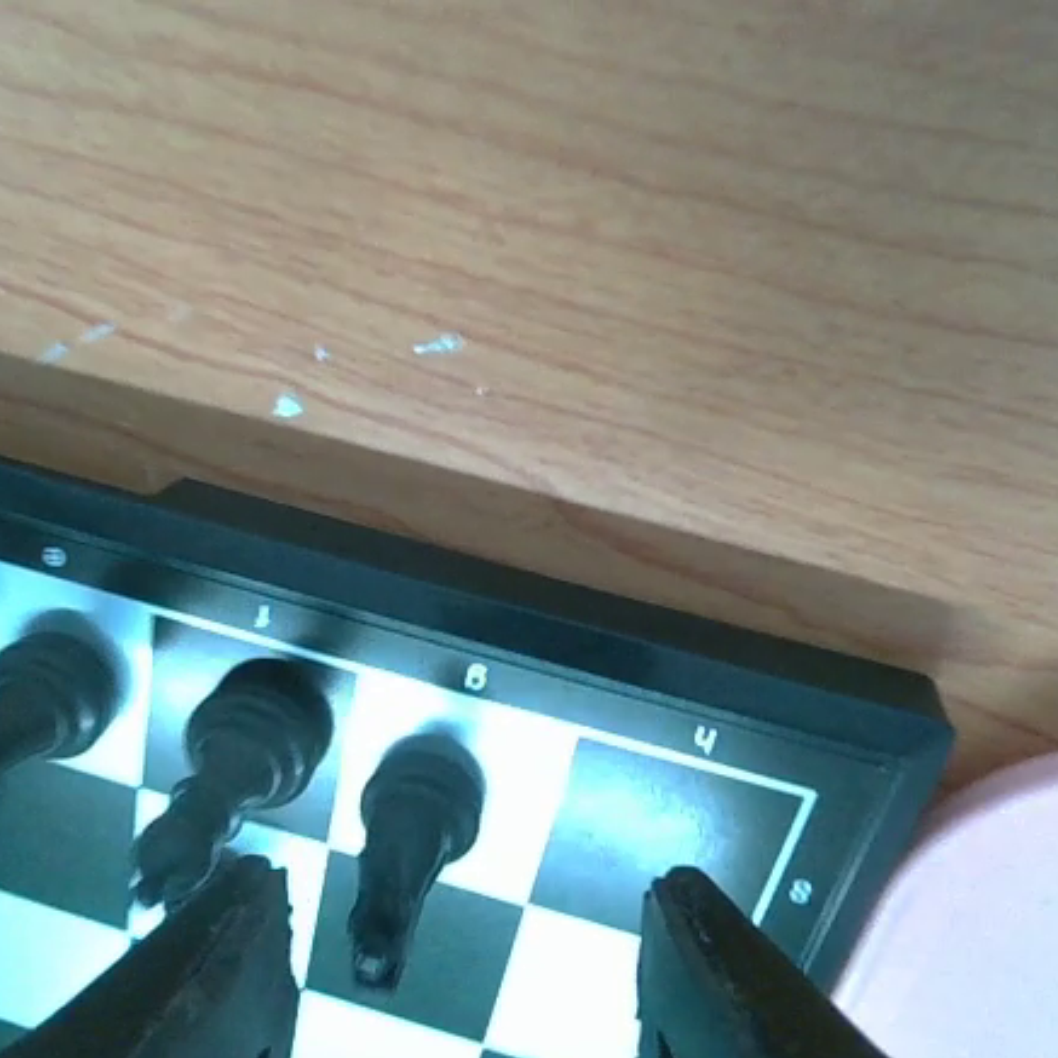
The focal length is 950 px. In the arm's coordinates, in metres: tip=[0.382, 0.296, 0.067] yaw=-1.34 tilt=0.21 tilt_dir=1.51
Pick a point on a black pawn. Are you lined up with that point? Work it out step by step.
Black pawn: pixel (422, 800)
Where the gripper would land: (533, 720)
Error right in the image ≈ -0.014 m
Error up in the image ≈ -0.010 m
Image right, in the arm's axes = (cos(yaw), sin(yaw)) = (cos(-1.34), sin(-1.34)) = (0.229, -0.973)
Image up, in the arm's axes = (-sin(yaw), cos(yaw)) = (0.973, 0.229)
Move = error right · image right + error up · image up = -0.014 · (0.229, -0.973) + (-0.010) · (0.973, 0.229) = (-0.013, 0.011) m
Target = tip + move = (0.382, 0.296) + (-0.013, 0.011) = (0.369, 0.307) m
Distance to move = √((-0.013)² + 0.011²) = 0.017 m
Lined up (within 0.02 m)? 0.017 < 0.02, so yes
